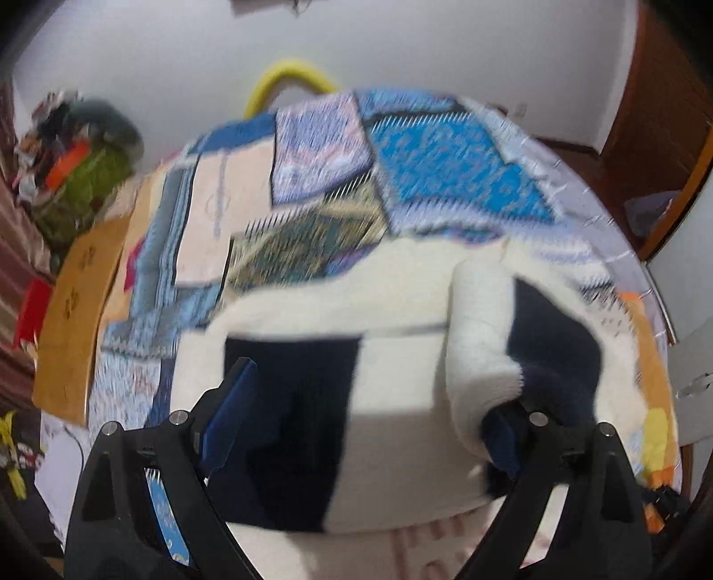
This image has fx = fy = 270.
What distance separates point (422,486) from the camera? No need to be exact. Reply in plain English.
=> 129 mm, roughly.
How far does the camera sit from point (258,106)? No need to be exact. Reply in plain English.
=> About 1019 mm.
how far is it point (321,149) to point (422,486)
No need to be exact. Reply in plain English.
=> 475 mm or so.
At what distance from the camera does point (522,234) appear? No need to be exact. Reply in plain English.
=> I'd say 296 mm.
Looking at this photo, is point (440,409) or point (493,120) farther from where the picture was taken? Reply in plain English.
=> Point (493,120) is more distant.
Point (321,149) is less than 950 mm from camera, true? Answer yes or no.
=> yes
